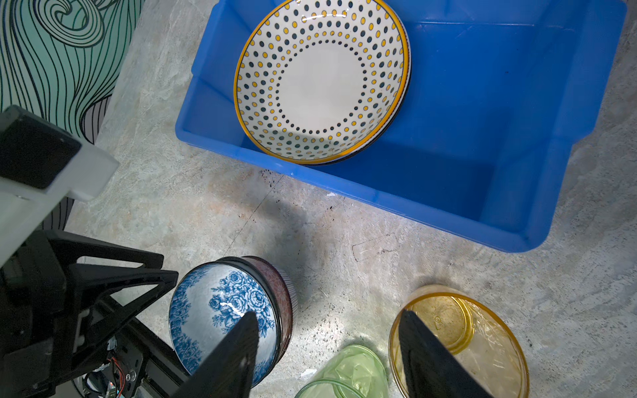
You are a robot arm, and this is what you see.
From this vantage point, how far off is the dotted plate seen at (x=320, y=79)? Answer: about 28.1 cm
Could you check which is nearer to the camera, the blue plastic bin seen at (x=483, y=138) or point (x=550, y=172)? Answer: point (x=550, y=172)
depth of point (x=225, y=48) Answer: about 28.8 cm
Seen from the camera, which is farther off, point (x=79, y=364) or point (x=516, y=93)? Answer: point (x=516, y=93)
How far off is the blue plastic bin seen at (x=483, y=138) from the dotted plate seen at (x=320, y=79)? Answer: about 19.5 cm
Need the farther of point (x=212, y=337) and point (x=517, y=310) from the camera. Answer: point (x=517, y=310)
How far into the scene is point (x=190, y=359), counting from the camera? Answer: about 6.8 cm
